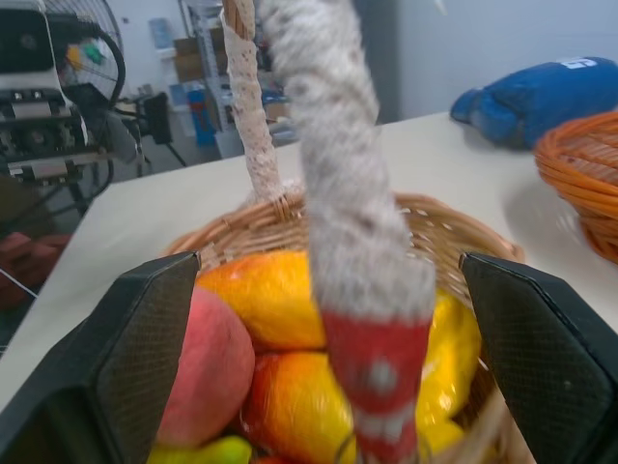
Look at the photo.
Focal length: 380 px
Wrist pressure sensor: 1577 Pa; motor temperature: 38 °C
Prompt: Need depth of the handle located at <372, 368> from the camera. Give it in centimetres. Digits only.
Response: 6.8

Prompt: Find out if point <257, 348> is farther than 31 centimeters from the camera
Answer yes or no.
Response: No

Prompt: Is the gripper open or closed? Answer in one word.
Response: Open

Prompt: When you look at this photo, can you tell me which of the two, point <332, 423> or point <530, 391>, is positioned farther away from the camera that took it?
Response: point <332, 423>

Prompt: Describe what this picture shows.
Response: A gripper's two dark fingers are on either side of a wrapped white and red basket handle, with colourful fruit in the basket below and a robot arm in the background.

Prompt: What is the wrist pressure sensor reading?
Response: The wrist pressure sensor reads 1577 Pa.

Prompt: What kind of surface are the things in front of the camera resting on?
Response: They are resting on a white table.

